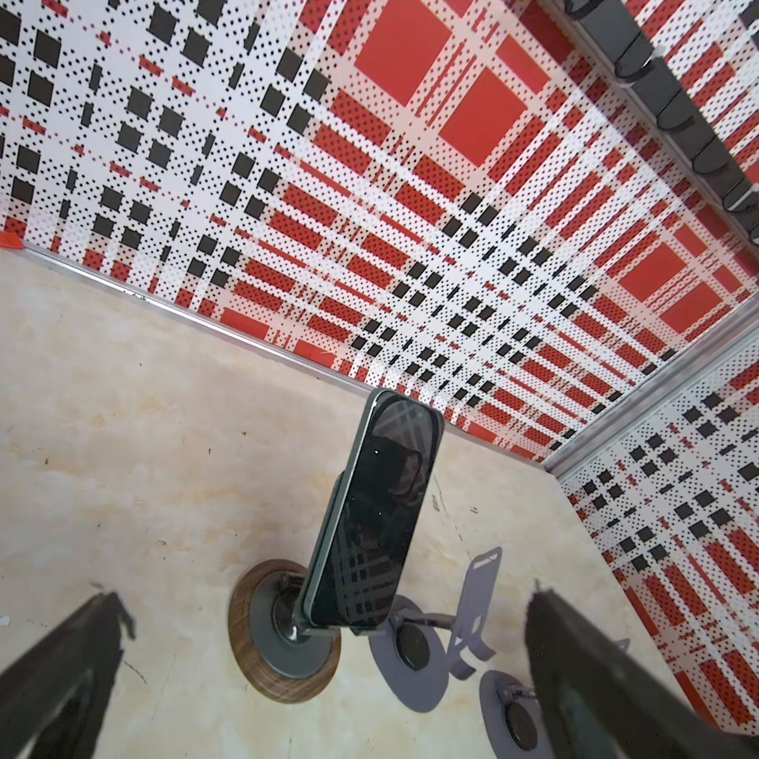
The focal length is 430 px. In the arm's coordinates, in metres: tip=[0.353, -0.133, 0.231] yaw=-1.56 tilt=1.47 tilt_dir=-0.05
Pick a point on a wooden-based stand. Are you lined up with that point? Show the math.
Wooden-based stand: at (272, 663)
Where the gripper would land, going straight down: below the picture
Gap right in the picture ≈ 0.088 m
Gap up in the picture ≈ 0.088 m
Picture right, in the arm's axes = (cos(yaw), sin(yaw)) = (cos(-1.56), sin(-1.56)) = (0.011, -1.000)
Picture up, in the arm's axes = (-sin(yaw), cos(yaw)) = (1.000, 0.011)
Move = gap right × picture right + gap up × picture up = 0.088 × (0.011, -1.000) + 0.088 × (1.000, 0.011) = (0.089, -0.087) m
Goal = tip + move = (0.353, -0.133) + (0.089, -0.087) = (0.442, -0.220) m
Length of the move = √(0.089² + (-0.087)²) = 0.124 m
Lined up (within 0.02 m)? 0.124 ≥ 0.02, so no
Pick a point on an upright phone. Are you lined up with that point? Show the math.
Upright phone: at (370, 519)
Where the gripper would land, going straight down: below the picture
Gap right in the picture ≈ 0.097 m
Gap up in the picture ≈ 0.130 m
Picture right, in the arm's axes = (cos(yaw), sin(yaw)) = (cos(-1.56), sin(-1.56)) = (0.011, -1.000)
Picture up, in the arm's axes = (-sin(yaw), cos(yaw)) = (1.000, 0.011)
Move = gap right × picture right + gap up × picture up = 0.097 × (0.011, -1.000) + 0.130 × (1.000, 0.011) = (0.131, -0.096) m
Goal = tip + move = (0.353, -0.133) + (0.131, -0.096) = (0.484, -0.229) m
Length of the move = √(0.131² + (-0.096)²) = 0.162 m
Lined up (within 0.02 m)? 0.162 ≥ 0.02, so no
